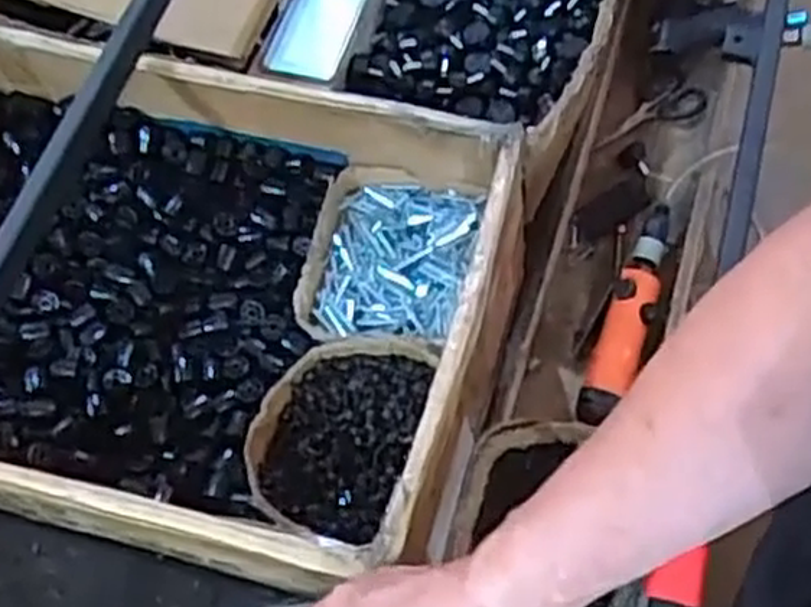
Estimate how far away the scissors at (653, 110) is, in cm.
101.4
